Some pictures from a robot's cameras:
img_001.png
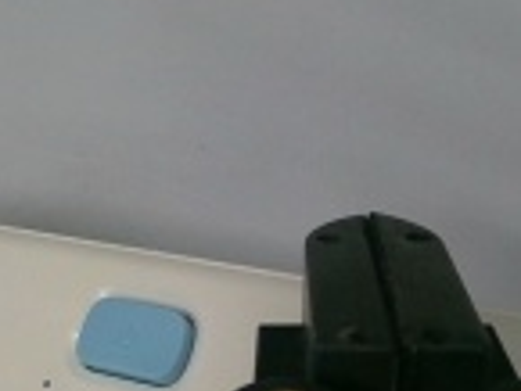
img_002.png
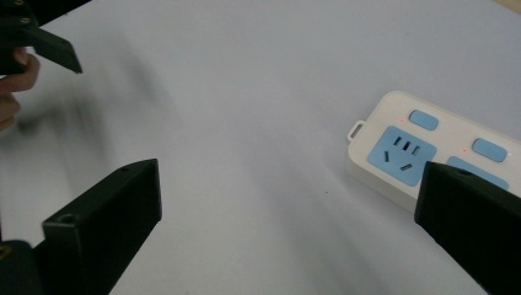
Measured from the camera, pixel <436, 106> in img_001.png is 154 millimetres away.
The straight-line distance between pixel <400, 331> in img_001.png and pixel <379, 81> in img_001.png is 95 millimetres.
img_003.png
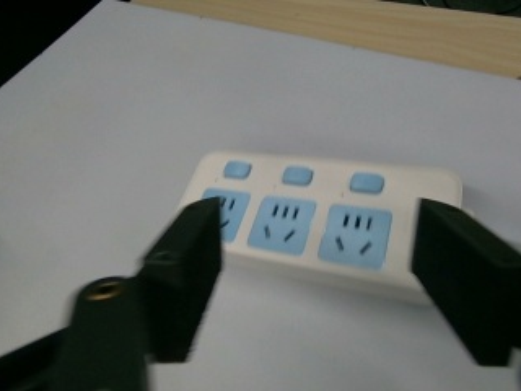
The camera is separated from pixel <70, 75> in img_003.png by 434 millimetres.
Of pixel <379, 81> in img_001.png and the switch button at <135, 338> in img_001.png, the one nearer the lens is the switch button at <135, 338> in img_001.png.
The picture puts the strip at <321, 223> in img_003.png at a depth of 191 millimetres.
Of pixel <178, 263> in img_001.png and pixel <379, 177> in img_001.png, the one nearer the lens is pixel <178, 263> in img_001.png.
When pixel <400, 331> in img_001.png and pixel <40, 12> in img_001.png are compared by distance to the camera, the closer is pixel <400, 331> in img_001.png.
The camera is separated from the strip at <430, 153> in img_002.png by 174 millimetres.
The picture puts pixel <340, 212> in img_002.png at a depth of 197 millimetres.
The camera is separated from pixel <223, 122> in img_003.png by 303 millimetres.
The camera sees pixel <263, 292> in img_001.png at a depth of 116 millimetres.
